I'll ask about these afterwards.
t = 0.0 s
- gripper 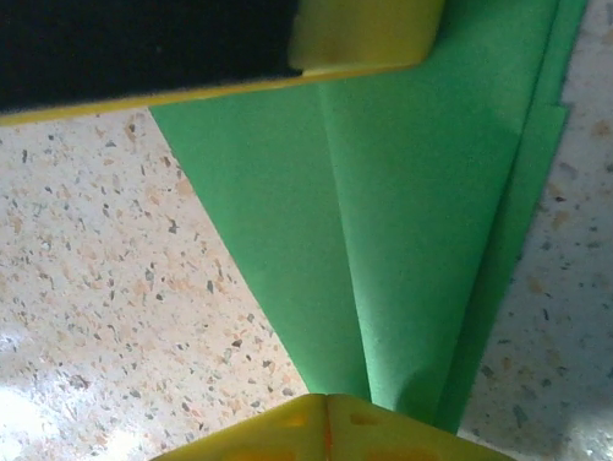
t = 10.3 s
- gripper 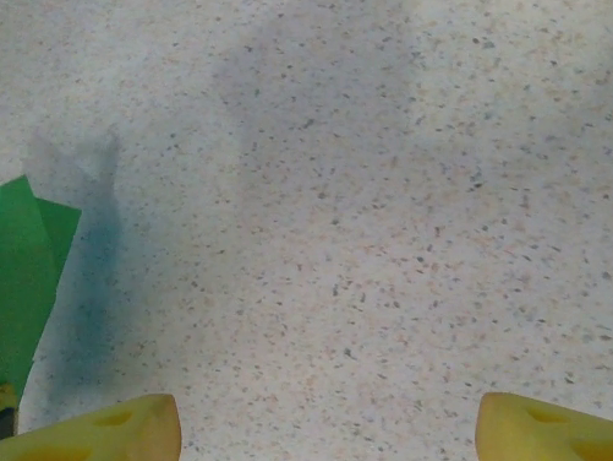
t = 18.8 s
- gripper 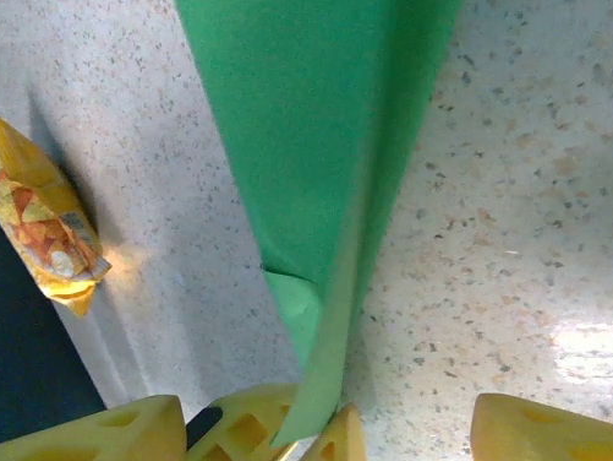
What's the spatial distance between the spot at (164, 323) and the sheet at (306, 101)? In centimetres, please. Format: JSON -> {"value_cm": 24.1}
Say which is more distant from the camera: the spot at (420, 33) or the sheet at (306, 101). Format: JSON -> {"value": "sheet at (306, 101)"}
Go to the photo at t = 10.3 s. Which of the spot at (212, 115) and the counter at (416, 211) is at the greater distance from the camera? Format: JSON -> {"value": "spot at (212, 115)"}
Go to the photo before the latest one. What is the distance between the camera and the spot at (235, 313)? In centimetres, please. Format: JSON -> {"value_cm": 28.0}
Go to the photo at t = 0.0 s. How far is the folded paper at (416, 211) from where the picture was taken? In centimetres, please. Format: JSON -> {"value_cm": 8.4}
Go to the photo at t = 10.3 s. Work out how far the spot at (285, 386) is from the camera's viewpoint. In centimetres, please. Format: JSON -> {"value_cm": 25.5}
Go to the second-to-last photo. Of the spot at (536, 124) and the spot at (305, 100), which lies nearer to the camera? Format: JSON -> {"value": "spot at (536, 124)"}
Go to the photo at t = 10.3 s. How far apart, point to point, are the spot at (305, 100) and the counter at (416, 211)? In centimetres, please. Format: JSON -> {"value_cm": 9.7}
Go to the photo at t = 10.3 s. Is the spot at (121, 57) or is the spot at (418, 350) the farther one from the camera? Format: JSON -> {"value": "spot at (121, 57)"}
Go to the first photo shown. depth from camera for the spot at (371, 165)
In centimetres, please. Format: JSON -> {"value_cm": 8.6}
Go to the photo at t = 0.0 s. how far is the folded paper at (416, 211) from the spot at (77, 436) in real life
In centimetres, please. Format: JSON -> {"value_cm": 15.1}
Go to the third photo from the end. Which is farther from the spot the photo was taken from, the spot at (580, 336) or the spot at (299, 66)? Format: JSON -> {"value": "spot at (580, 336)"}
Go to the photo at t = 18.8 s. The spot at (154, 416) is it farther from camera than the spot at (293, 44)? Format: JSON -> {"value": false}
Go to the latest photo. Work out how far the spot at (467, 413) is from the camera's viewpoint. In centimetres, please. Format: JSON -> {"value_cm": 15.3}
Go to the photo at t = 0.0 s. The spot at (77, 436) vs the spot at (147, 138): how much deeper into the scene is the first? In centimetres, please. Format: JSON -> {"value_cm": 5.3}
